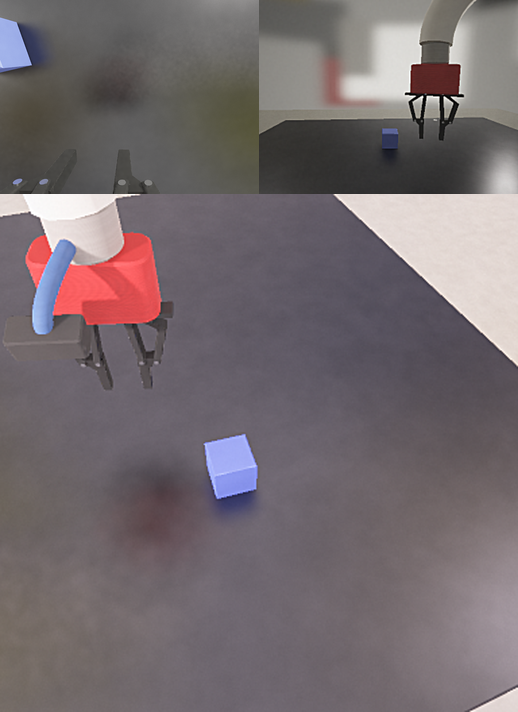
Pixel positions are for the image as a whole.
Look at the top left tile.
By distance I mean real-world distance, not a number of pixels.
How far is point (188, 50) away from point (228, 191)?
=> Roughly 20.0 cm
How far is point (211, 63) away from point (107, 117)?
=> Roughly 13.3 cm
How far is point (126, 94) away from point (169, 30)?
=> Roughly 8.3 cm
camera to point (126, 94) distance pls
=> Roughly 19.4 cm
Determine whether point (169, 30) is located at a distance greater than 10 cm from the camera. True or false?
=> True
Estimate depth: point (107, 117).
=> Roughly 20.1 cm
